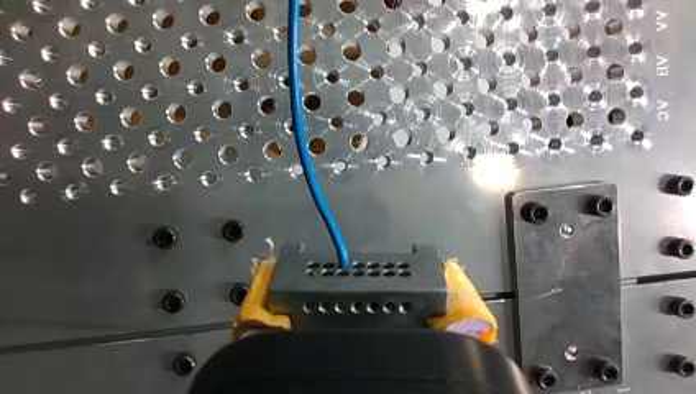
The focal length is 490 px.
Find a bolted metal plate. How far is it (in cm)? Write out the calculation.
Pixel: (563, 248)
Endpoints: (518, 291), (620, 285)
Apparent size = sqrt((620 - 518)**2 + (291 - 285)**2) = 102 px
Real size ~ 4.9 cm
Distance from the camera = focal length * real size / apparent size = 490 * 4.9 / 102 = 23.5 cm
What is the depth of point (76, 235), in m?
0.225
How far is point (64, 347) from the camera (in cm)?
23.1
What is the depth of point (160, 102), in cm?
22.0
